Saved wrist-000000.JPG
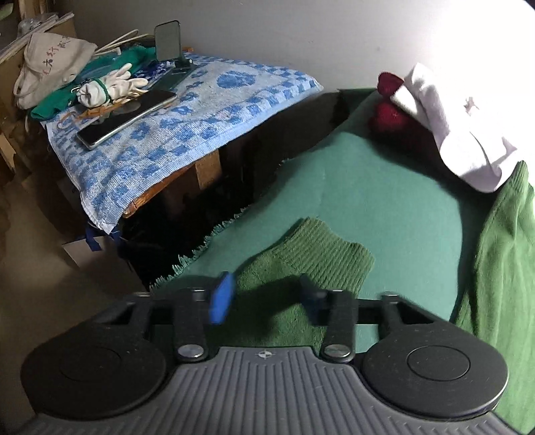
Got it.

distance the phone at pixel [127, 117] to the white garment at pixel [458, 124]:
47.4 cm.
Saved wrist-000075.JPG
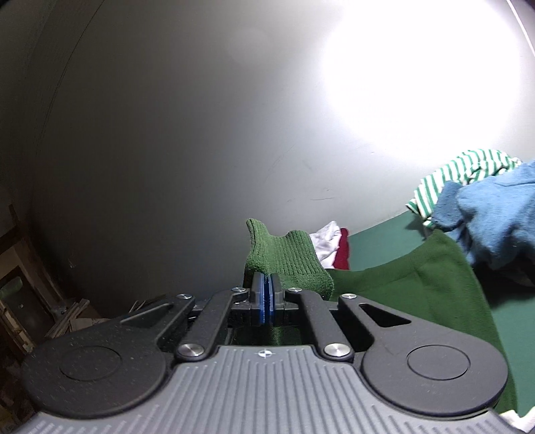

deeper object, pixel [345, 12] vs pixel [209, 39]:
Pixel [209, 39].
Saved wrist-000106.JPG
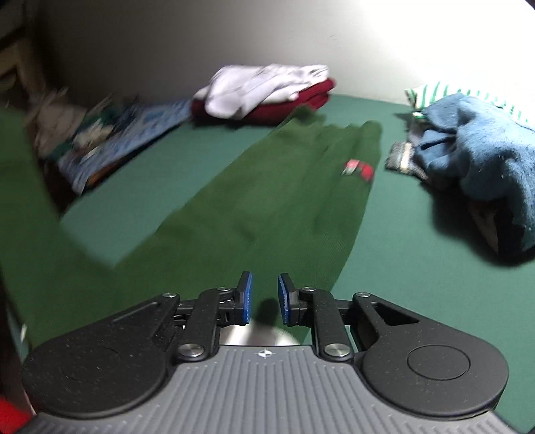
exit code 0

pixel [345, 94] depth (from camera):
54.1 cm.
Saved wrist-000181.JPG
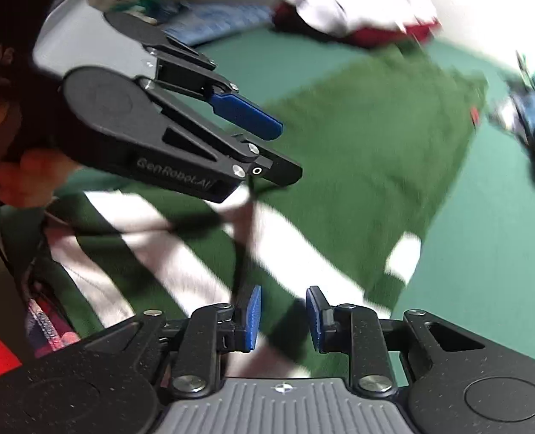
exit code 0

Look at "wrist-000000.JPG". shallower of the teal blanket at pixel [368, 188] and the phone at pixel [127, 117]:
The teal blanket.
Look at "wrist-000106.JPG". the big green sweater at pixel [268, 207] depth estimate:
26.3 cm.
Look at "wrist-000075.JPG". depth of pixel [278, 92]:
56.5 cm.
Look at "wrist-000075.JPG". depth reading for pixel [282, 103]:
57.5 cm.
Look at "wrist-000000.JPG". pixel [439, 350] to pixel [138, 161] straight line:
32.2 cm.
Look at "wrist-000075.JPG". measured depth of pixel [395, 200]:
59.1 cm.
